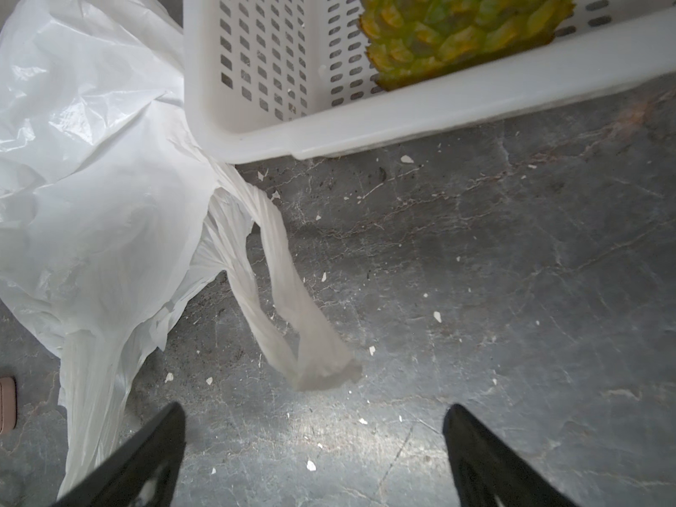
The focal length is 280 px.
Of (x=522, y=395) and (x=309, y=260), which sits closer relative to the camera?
(x=522, y=395)

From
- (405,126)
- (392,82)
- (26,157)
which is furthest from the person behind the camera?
(26,157)

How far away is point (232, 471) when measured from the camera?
0.785 ft

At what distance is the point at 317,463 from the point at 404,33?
0.259 metres

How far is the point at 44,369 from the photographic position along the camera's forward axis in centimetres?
34.7

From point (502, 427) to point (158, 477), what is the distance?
186 mm

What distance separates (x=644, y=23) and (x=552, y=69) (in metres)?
0.021

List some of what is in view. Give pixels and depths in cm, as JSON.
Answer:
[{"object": "bag", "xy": [81, 175], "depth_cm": 27.7}]

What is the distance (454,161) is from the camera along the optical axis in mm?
199

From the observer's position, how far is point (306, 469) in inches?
8.58

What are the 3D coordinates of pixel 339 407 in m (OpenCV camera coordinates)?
(0.000, 0.107, 0.213)

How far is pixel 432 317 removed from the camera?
0.196 metres

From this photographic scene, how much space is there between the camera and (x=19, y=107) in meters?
0.224

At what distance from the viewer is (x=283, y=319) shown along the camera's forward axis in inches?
9.18

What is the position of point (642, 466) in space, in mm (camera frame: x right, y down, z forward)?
(157, 103, 159)

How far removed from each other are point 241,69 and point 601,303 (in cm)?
24.2

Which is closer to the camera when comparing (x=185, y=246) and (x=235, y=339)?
(x=235, y=339)

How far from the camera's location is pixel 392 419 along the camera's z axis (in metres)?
0.200
